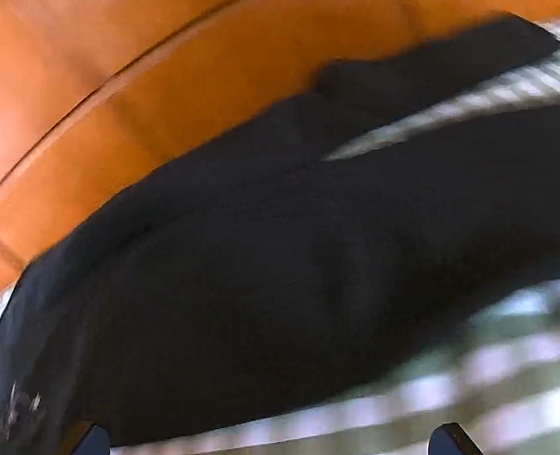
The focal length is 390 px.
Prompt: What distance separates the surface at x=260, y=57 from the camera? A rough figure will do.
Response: 51 centimeters.

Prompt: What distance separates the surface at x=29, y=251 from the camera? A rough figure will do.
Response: 67 centimeters.

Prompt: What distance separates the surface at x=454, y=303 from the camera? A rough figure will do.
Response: 18 centimeters.

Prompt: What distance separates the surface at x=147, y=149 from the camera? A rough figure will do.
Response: 58 centimeters.

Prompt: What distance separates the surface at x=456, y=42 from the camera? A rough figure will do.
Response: 40 centimeters.

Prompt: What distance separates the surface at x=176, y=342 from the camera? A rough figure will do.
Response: 27 centimeters.

